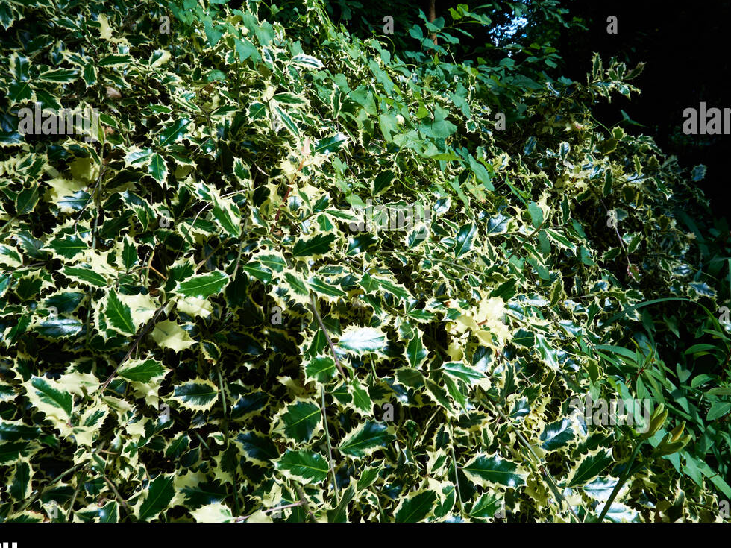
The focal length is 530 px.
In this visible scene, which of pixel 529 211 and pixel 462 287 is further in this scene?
pixel 529 211

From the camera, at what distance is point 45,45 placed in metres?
1.27

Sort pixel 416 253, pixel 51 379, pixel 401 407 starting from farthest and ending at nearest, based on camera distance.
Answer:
pixel 416 253 > pixel 401 407 > pixel 51 379

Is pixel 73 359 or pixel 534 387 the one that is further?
pixel 534 387

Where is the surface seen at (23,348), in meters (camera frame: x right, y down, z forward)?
(-0.58, 0.12, 0.93)

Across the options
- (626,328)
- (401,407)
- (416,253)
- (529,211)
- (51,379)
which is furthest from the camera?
(626,328)

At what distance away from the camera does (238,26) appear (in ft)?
5.29

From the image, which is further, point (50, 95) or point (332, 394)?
point (50, 95)

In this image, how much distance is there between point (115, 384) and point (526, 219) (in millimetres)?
1529

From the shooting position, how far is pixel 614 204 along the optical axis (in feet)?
7.90

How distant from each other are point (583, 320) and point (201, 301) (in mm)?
1448

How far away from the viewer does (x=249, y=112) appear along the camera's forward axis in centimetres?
117

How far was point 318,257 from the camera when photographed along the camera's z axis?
41.7 inches

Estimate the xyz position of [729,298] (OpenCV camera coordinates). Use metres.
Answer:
(1.68, 0.11, 2.38)

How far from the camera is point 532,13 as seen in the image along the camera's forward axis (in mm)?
5278

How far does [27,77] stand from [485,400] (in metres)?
1.18

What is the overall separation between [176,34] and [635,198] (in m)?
2.00

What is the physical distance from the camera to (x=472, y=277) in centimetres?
128

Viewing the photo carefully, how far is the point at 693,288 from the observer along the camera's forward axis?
224cm

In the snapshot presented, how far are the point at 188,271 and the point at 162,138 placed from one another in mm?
330

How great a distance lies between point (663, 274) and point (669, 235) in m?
0.23

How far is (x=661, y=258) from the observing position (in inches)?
91.7

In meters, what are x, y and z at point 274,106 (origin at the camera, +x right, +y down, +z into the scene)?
(-0.21, -0.39, 1.25)
